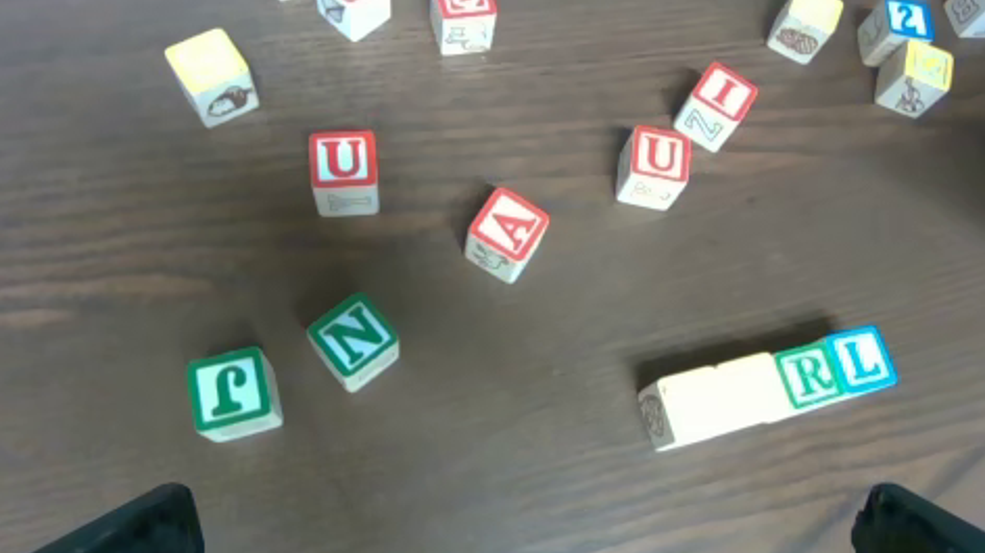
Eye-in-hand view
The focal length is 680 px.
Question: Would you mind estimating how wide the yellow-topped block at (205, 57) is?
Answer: The real-world width of the yellow-topped block at (205, 57) is close to 30 millimeters.

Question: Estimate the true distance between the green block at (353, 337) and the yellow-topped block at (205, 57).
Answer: A string stretched from the green block at (353, 337) to the yellow-topped block at (205, 57) would measure 158 millimeters.

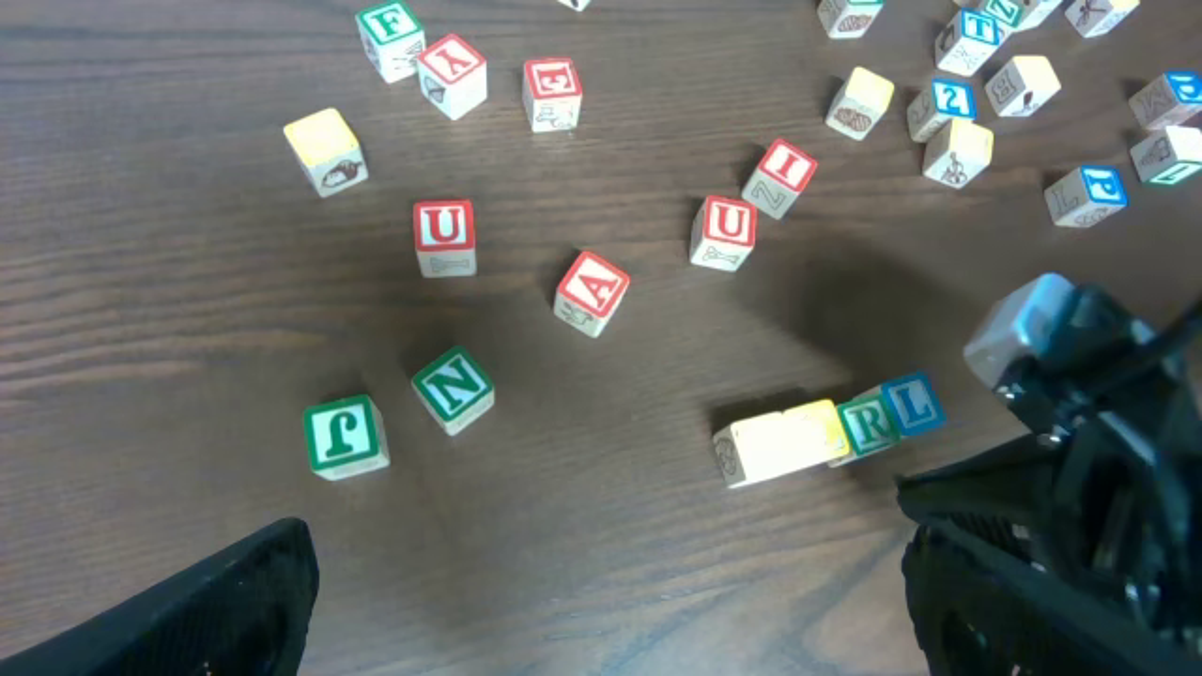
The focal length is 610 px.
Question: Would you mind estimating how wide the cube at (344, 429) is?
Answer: The real-world width of the cube at (344, 429) is close to 32 millimeters.

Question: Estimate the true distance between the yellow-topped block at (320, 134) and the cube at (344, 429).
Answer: A string stretched from the yellow-topped block at (320, 134) to the cube at (344, 429) would measure 162 millimeters.

